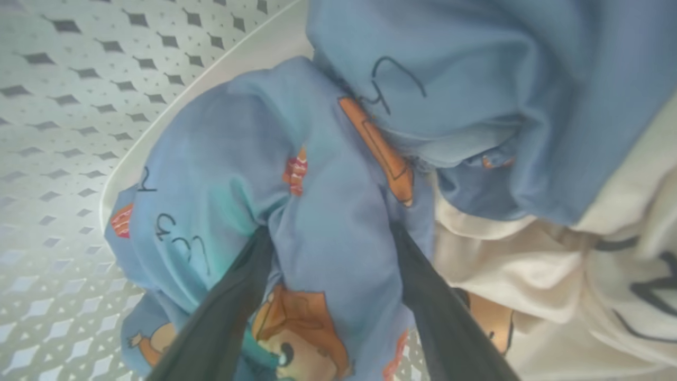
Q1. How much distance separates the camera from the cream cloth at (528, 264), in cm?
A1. About 8.9 cm

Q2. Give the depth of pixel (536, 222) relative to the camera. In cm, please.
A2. About 8.9 cm

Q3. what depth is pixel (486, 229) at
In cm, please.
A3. About 9.2 cm

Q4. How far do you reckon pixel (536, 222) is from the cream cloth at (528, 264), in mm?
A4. About 15 mm

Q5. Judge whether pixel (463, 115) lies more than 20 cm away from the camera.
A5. Nope

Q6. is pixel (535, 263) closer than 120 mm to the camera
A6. Yep

